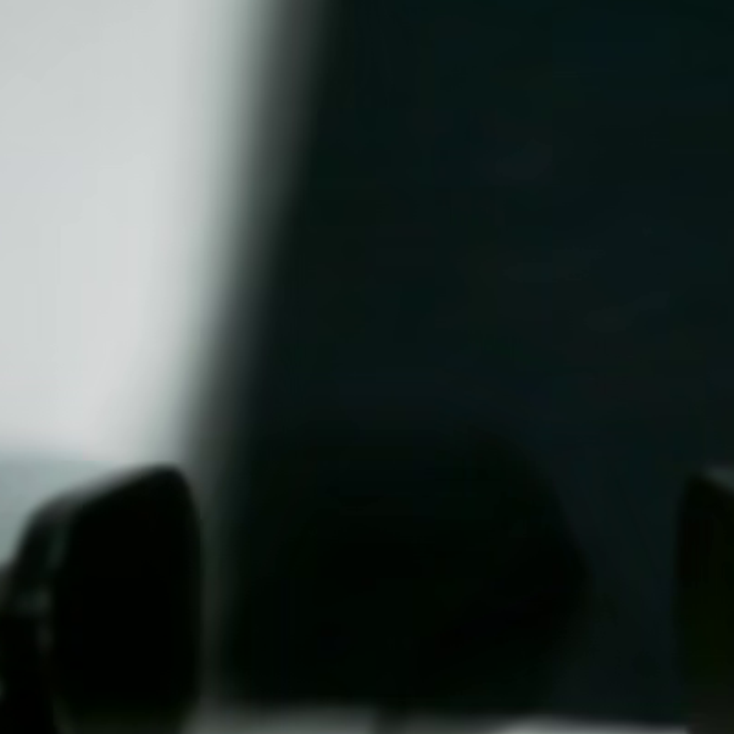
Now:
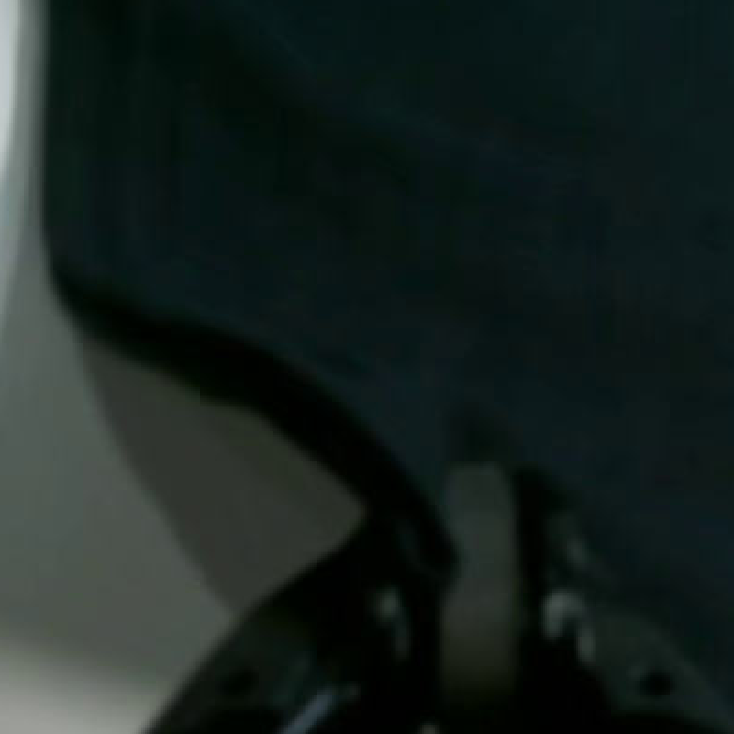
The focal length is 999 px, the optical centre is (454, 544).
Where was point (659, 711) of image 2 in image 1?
on the gripper
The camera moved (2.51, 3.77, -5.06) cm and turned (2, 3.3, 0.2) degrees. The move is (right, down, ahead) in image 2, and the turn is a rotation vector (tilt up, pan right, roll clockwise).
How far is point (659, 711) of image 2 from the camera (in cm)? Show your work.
In image 1: it moves with the camera, so can't triangulate
Estimated depth ≈ 8.0 cm
